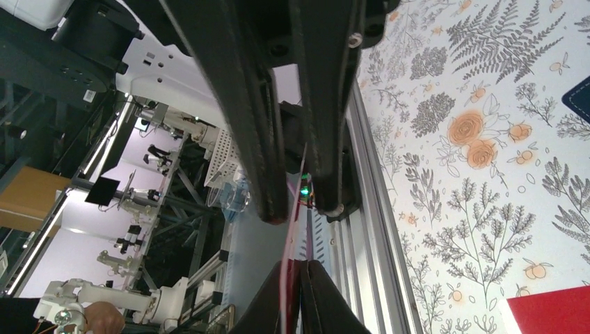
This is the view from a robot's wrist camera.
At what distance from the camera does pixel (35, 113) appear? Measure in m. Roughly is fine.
around 4.25 m
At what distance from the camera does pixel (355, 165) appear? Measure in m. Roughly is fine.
around 0.48 m
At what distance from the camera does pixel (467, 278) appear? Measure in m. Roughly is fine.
around 0.27 m
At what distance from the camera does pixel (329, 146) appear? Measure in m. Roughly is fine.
around 0.08 m
